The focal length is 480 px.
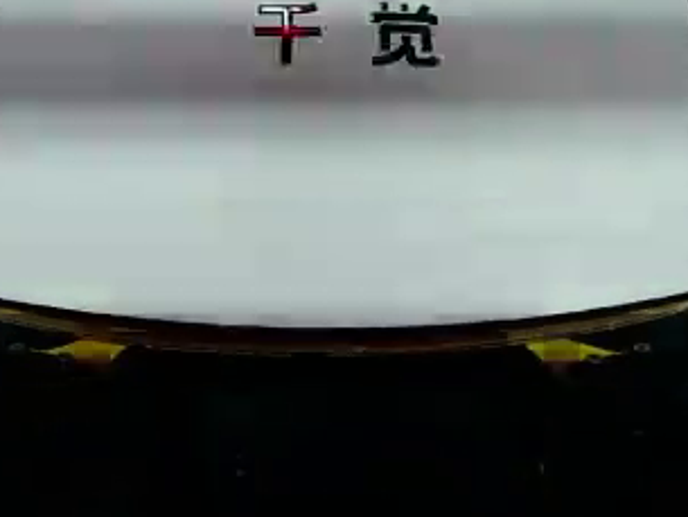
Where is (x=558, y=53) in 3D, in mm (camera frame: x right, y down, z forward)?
(45, -40, 84)

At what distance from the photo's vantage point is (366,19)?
80 mm

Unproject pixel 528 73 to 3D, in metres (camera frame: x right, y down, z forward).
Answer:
(0.037, -0.035, 0.083)

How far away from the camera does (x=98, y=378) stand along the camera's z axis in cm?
7.8

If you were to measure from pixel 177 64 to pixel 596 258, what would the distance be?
3.52 inches

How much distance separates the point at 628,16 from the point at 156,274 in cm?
11.6

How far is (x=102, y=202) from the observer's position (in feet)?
0.267

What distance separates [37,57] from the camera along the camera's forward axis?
79 mm

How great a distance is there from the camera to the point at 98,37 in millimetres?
78

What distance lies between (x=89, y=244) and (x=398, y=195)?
59mm

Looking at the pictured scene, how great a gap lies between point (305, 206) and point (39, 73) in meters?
0.063

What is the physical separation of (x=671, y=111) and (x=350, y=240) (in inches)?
3.15

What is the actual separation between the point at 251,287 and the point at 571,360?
0.059 meters

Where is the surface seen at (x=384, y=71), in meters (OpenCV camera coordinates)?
(0.008, -0.034, 0.081)

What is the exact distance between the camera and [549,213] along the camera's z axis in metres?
0.084

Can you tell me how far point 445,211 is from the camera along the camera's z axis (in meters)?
0.084

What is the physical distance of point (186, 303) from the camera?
83 mm

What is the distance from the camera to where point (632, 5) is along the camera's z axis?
0.283 feet
